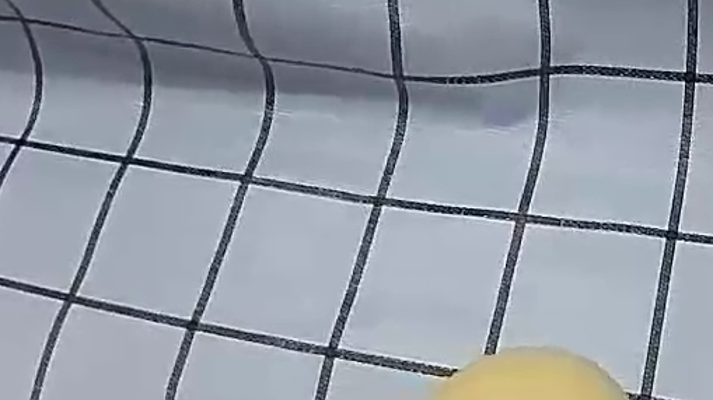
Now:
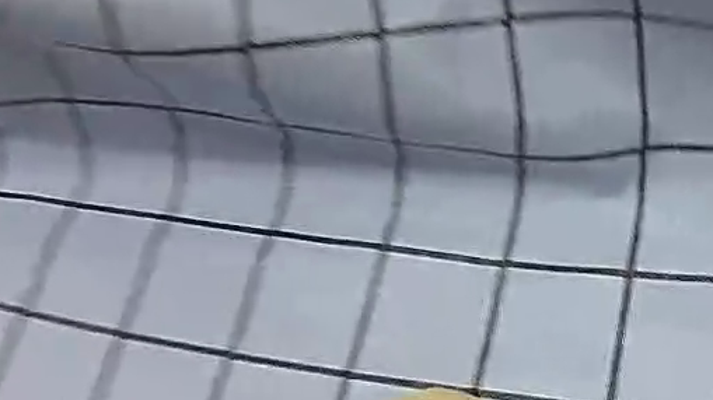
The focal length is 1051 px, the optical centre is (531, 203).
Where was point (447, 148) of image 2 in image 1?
[318, 66]
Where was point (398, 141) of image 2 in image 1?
[261, 57]
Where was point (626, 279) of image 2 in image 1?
[518, 223]
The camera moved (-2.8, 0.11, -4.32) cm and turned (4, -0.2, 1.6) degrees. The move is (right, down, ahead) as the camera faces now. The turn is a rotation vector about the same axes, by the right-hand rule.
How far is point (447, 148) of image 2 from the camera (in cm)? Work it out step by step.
Same point in image 1: (318, 66)
Lens distortion: small
Without the rotation = (318, 66) rotated by (-4, 0.2, -1.6) degrees = (320, 146)
Disparity in x = 320 - 447 = -127 px
Pixels from centre = 320 - 531 = -211 px
Depth = (focal length * move right - pixels from centre * move ahead) / disparity = (1051 * (-2.8) - (-211) * (-4.32)) / (-127) = (-2942.8 - 911.52) / (-127) = -3854.32 / (-127) = 30.3 cm
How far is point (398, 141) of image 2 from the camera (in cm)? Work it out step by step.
Same point in image 1: (261, 57)
Lens distortion: too large to triangulate
Depth ~ 29.5 cm
